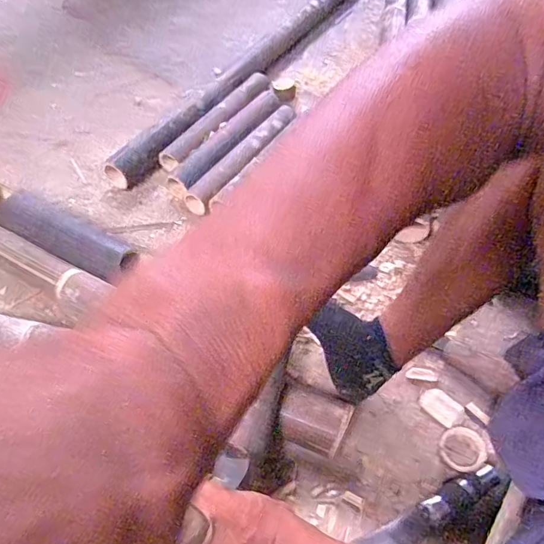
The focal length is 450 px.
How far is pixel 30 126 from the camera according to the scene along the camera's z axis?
1066 mm

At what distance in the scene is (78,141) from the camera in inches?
41.21

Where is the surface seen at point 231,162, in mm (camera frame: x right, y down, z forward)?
(-83, -219, 935)

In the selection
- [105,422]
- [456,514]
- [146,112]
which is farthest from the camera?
[146,112]

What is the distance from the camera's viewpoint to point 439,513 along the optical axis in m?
0.572

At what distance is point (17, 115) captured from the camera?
1084 mm

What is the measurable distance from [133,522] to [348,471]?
316mm

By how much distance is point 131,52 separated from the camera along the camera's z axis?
131.6 cm

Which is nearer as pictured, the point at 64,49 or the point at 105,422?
the point at 105,422

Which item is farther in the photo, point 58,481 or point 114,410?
point 114,410

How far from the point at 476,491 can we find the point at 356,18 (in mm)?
1375

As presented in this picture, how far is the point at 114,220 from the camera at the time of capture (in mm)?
902

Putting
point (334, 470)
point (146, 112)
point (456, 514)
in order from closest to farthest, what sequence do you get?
point (456, 514), point (334, 470), point (146, 112)

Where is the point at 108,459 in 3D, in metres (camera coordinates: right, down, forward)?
(-0.250, 0.288, 0.669)

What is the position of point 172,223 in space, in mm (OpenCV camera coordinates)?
(-200, -95, 913)

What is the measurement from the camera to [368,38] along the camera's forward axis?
1.450m

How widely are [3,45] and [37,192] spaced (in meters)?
0.682

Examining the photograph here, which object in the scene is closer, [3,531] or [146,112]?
[3,531]

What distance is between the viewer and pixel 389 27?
141.5 cm

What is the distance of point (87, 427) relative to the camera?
0.679 m

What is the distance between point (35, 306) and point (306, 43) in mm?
1024

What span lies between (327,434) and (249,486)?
0.128 metres

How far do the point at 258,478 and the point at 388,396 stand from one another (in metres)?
0.239
